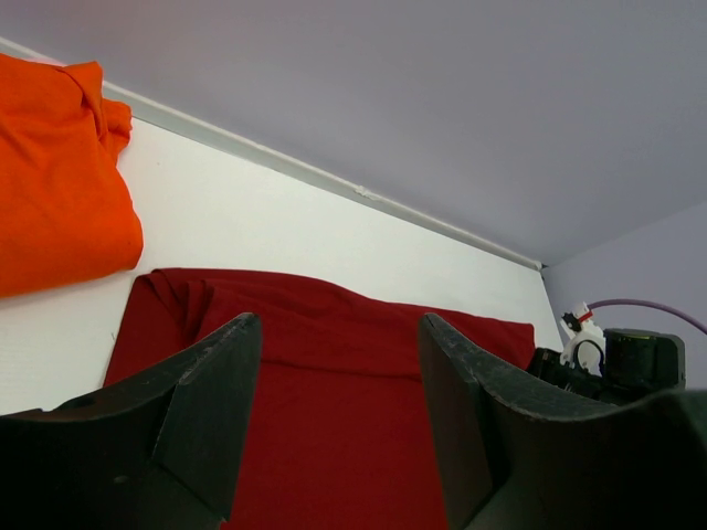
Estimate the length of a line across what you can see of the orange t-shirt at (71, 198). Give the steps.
Actual size ~ 17.2 cm
Edges: (71, 65), (71, 284)
Size in the image = 284 - 65 = 219 px
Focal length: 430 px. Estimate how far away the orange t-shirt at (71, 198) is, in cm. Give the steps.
Distance = focal length * actual size / size in the image = 430 * 17.2 / 219 = 33.8 cm
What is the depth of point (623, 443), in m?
0.040
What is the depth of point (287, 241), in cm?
52.2
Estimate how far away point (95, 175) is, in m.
0.338
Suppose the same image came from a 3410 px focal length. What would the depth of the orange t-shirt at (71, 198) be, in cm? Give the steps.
Distance = focal length * actual size / size in the image = 3410 * 17.2 / 219 = 267.8 cm
